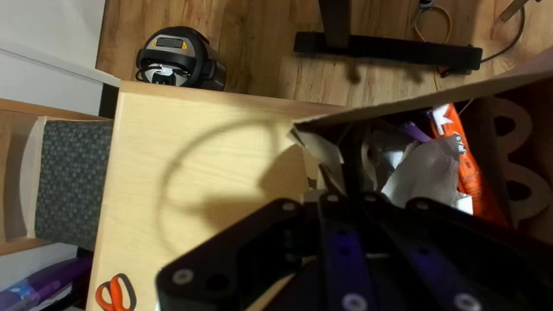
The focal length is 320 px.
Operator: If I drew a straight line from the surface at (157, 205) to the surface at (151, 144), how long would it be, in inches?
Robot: 4.4 in.
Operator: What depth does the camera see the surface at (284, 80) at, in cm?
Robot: 134.6 cm.
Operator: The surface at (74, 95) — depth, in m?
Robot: 1.262 m.
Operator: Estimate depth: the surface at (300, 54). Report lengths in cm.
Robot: 133.1 cm.
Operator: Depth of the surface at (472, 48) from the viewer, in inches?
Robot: 45.1 in.
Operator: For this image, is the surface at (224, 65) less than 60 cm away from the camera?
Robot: Nope.
